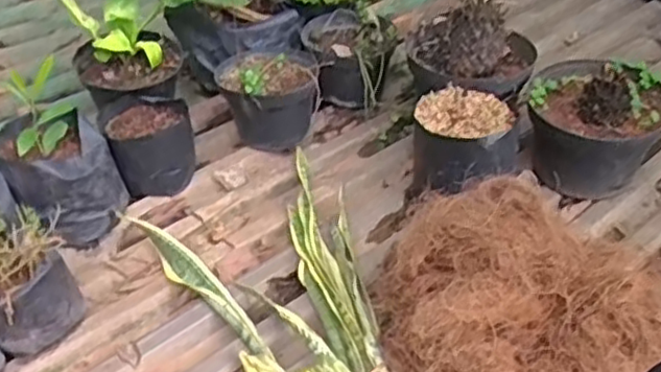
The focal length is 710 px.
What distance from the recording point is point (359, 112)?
1.276 meters

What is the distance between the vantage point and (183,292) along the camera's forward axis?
0.984 metres

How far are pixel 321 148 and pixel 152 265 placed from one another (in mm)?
353

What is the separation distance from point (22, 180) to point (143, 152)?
6.64 inches

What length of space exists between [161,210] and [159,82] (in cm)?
22.1

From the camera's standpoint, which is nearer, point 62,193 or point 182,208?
point 62,193

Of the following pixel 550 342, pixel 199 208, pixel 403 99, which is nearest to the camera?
pixel 550 342

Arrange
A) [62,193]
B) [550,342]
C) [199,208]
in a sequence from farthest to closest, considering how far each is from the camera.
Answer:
[199,208]
[62,193]
[550,342]

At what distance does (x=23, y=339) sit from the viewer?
877mm

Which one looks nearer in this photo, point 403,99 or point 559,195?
point 559,195

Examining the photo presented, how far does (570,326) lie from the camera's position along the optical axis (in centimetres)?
82.5

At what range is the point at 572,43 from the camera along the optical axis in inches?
59.98

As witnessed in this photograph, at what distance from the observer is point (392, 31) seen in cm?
125.6

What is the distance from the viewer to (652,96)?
105.3cm

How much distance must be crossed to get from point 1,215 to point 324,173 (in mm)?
478

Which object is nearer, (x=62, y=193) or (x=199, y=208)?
(x=62, y=193)

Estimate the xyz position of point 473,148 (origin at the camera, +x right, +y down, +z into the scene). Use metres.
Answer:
(0.193, -0.050, 0.955)

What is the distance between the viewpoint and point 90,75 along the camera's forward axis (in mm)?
1166

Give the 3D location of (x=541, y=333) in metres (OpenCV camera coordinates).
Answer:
(0.251, 0.176, 0.833)

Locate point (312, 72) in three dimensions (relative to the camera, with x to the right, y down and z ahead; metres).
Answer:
(-0.029, -0.187, 1.189)

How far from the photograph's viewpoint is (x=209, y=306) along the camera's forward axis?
94.4 cm

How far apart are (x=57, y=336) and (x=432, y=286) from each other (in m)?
0.473

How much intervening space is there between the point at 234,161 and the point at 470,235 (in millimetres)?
498
